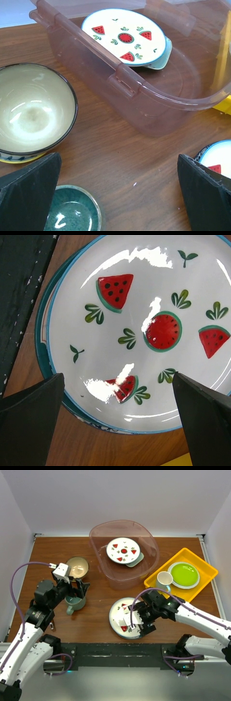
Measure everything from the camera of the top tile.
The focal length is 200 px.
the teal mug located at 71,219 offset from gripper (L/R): Left 78 mm
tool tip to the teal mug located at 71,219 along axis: 15 mm
